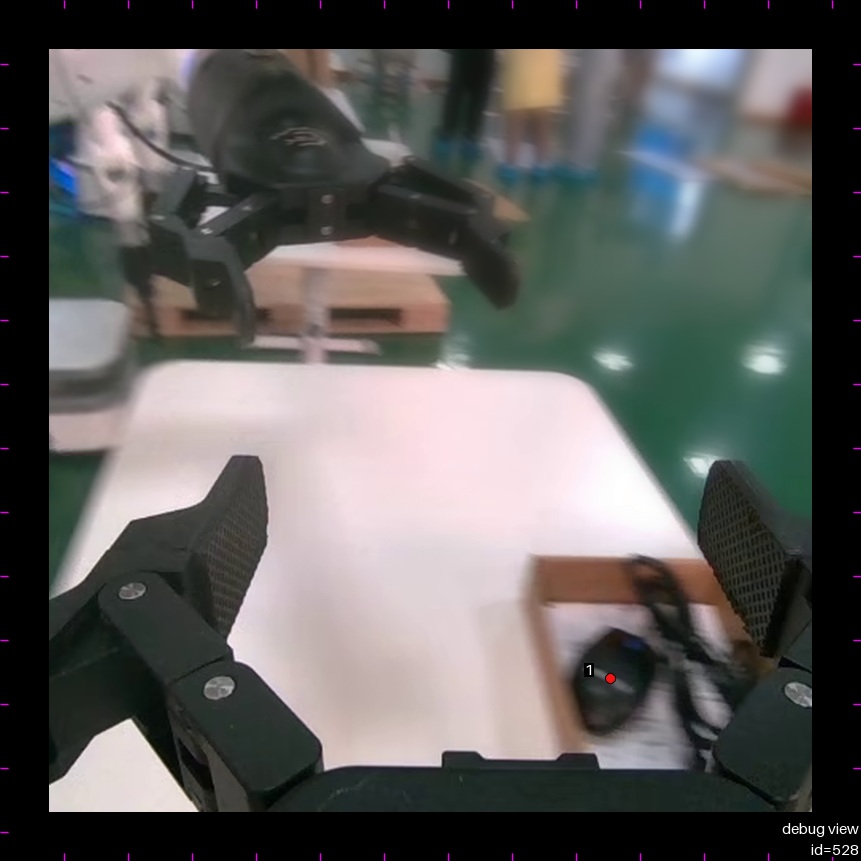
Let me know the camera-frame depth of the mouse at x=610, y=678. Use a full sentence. From the viewpoint of this photo, the mouse at x=610, y=678 is 19.5 inches away.
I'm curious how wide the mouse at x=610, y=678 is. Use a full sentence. The mouse at x=610, y=678 is approximately 2.2 inches in width.
